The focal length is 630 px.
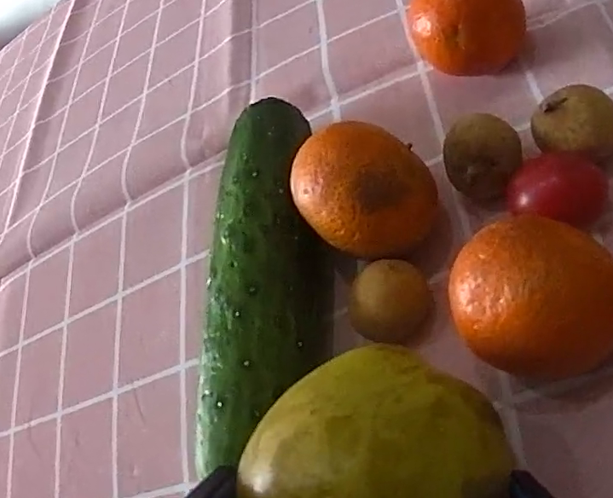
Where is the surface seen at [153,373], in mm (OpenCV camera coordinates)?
(-61, 48, 246)

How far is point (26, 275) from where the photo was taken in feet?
1.09

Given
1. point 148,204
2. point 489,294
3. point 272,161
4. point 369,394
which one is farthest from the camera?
point 148,204

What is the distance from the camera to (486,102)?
0.23 meters

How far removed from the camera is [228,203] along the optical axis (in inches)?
8.53

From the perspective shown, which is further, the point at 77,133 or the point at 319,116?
the point at 77,133

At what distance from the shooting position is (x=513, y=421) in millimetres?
164

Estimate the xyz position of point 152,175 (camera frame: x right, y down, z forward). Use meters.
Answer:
(-0.075, -0.037, 0.305)

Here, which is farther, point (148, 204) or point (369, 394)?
point (148, 204)

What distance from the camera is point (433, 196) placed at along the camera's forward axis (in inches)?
7.66

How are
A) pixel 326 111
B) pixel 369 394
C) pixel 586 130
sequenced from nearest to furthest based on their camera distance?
1. pixel 369 394
2. pixel 586 130
3. pixel 326 111

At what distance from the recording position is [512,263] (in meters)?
0.14

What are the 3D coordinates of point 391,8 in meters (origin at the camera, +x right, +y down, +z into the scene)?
(0.037, -0.112, 0.279)

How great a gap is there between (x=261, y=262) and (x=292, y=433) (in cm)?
8.8

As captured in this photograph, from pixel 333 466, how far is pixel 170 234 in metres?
0.19

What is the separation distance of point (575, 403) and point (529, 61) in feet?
0.43

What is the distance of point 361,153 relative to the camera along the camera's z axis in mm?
187

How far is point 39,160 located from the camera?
396 mm

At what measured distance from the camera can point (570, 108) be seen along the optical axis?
177mm

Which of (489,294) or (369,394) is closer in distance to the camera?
(369,394)

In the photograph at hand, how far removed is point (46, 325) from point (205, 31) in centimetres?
18.7

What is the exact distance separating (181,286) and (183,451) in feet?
0.23

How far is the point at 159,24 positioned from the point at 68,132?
0.301 ft
